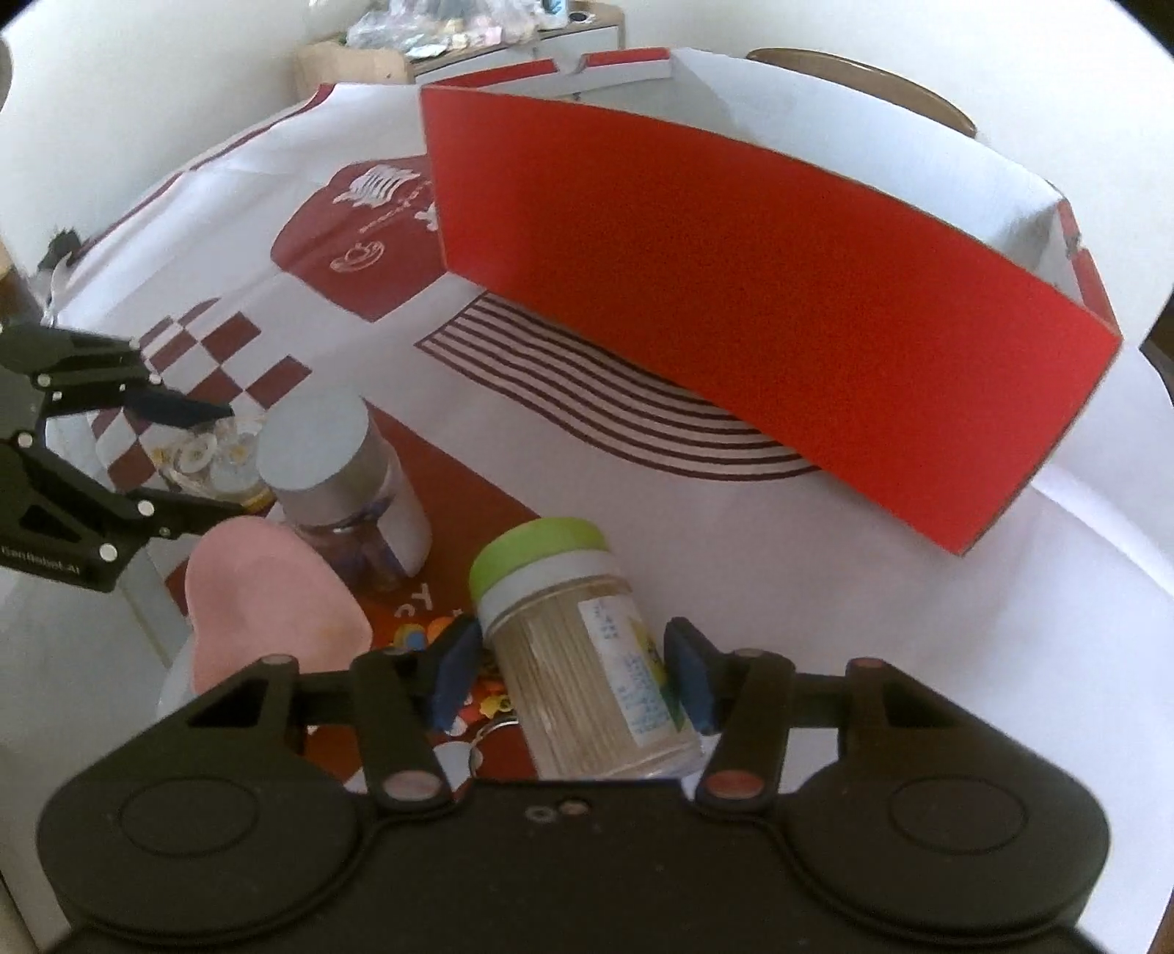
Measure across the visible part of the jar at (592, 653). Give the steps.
Physical size: about 3.6 cm
Opposite edges: (507, 688), (649, 631)
Apparent size = sqrt((649 - 507)^2 + (688 - 631)^2) = 153 px
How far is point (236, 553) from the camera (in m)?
0.155
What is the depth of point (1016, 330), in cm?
10.2
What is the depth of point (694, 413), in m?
0.227
